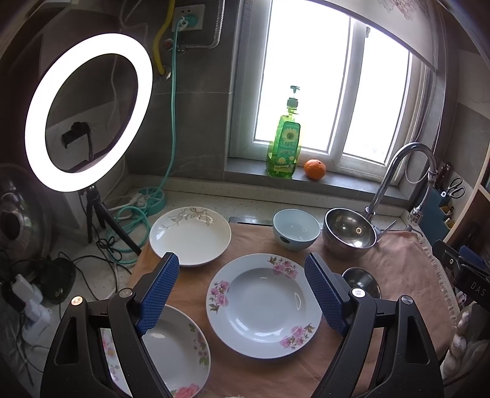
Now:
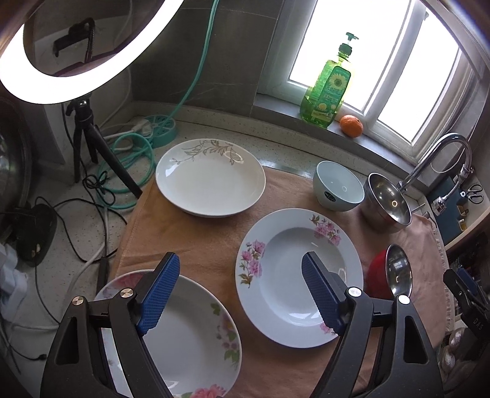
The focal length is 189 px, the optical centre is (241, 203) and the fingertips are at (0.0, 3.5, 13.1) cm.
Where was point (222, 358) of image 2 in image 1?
[198, 363]
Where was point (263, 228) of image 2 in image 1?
[228, 271]
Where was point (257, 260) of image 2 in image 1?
[223, 294]
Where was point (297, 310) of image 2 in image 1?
[261, 330]
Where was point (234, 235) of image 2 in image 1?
[208, 278]
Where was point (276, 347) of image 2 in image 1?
[244, 359]
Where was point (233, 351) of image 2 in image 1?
[205, 357]
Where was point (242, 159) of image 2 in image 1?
[213, 221]
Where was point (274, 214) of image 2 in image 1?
[237, 260]
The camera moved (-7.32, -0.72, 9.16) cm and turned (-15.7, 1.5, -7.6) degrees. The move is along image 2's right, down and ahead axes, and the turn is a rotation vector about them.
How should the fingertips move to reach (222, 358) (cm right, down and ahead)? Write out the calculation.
Same point in image 1: (198, 363)
Lens distortion: too large to triangulate
Estimated depth ≈ 15.2 cm
Right of the camera ≈ -2.1 cm
Down from the camera ≈ 16.9 cm
Offset = (right, down, depth) − fingertips = (-2.1, 16.9, 15.2) − (0.0, 3.5, 13.1) = (-2.1, 13.4, 2.1) cm
Would closing now pinch that exact spot? no
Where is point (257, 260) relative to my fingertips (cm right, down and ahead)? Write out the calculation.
Same point in image 1: (223, 294)
Lens distortion: too large to triangulate
Estimated depth ≈ 22.9 cm
Right of the camera ≈ 2.0 cm
Down from the camera ≈ 7.3 cm
Offset = (right, down, depth) − fingertips = (2.0, 7.3, 22.9) − (0.0, 3.5, 13.1) = (2.0, 3.8, 9.8) cm
Would closing now pinch that exact spot? no
